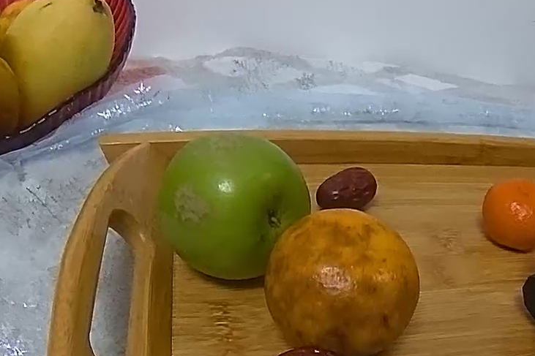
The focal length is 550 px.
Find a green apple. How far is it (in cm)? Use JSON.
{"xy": [233, 189], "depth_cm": 19.2}
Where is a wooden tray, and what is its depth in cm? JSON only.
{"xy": [472, 348], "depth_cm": 20.5}
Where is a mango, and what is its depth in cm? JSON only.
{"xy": [58, 44], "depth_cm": 30.0}
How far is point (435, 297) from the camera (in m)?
0.227
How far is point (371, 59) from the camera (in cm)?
60.5
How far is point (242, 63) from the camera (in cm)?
51.7
